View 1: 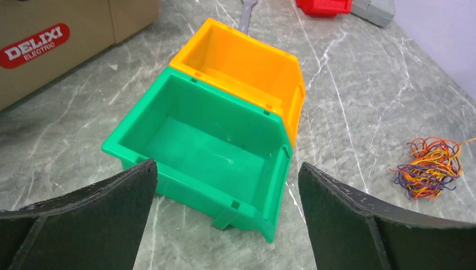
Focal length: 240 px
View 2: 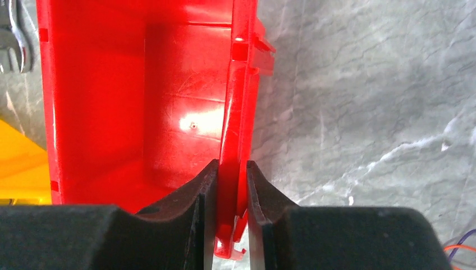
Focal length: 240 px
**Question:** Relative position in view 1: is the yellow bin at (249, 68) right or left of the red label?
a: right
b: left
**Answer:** a

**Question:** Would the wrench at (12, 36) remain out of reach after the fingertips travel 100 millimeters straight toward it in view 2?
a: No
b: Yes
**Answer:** b

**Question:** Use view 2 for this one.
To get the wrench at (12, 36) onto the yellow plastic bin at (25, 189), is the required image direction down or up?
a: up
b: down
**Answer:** b

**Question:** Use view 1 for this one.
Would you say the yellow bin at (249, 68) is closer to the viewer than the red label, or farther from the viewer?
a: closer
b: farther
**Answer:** b

